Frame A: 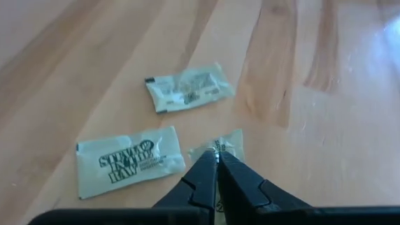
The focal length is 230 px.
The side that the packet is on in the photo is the left.
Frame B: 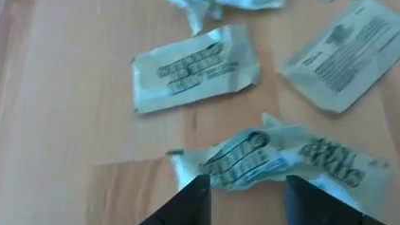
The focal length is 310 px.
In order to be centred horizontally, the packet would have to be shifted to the left.
